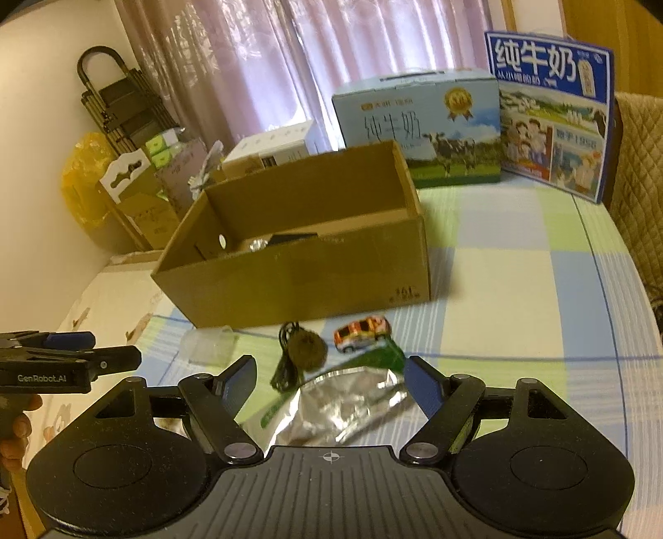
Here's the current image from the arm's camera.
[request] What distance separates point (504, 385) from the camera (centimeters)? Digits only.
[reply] 27
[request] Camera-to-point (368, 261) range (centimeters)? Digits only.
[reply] 32
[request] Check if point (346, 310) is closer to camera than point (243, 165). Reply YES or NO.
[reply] YES
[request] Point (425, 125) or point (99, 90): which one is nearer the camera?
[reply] point (425, 125)
